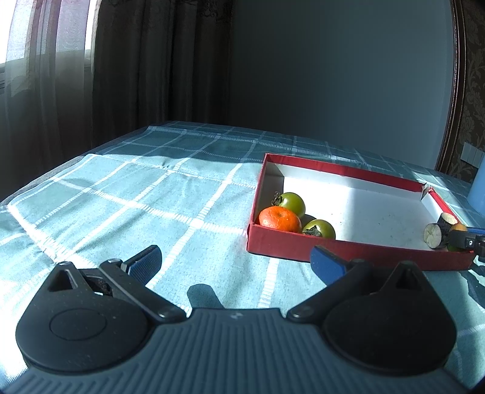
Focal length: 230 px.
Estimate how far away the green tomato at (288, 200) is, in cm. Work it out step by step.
True size ≈ 3.7 cm
Edges: (275, 194), (305, 209)
Size in pixels = √((305 - 275)² + (209 - 194)²) = 34 px
Depth = focal length × true size / size in pixels = 230 × 3.7 / 34 = 25.0 cm
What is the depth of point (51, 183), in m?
0.282
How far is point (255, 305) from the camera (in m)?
0.154
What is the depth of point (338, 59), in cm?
92.5
